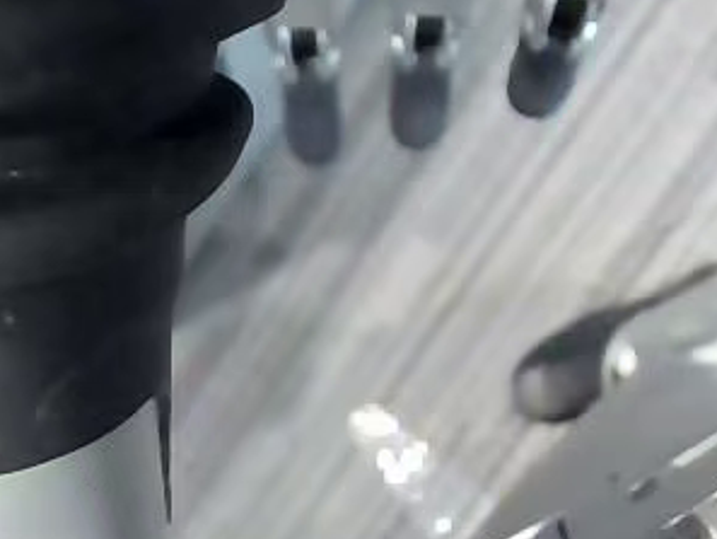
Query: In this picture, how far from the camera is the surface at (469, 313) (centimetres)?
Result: 59.9 cm
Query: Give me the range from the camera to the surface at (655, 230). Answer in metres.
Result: 0.559 m
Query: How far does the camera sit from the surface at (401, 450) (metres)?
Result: 0.617 m
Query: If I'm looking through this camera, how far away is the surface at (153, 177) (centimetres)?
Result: 6.0 cm
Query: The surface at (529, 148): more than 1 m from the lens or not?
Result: no
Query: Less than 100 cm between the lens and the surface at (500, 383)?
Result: yes
